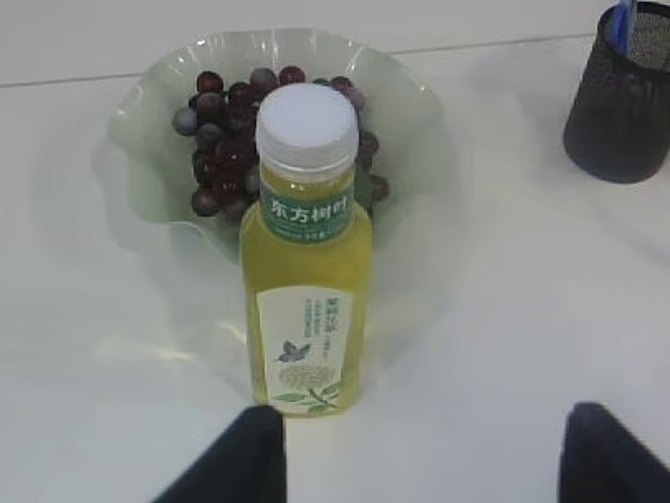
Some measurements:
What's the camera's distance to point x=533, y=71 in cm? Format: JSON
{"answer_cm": 67.3}

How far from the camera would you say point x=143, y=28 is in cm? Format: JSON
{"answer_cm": 68.7}

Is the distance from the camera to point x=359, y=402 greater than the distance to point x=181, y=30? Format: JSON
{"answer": false}

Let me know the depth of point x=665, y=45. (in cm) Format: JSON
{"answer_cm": 57.9}

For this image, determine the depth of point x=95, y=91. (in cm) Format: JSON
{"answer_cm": 63.4}

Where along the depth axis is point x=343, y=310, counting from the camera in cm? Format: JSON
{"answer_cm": 38.3}

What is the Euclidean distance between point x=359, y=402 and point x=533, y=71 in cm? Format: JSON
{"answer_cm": 34.7}

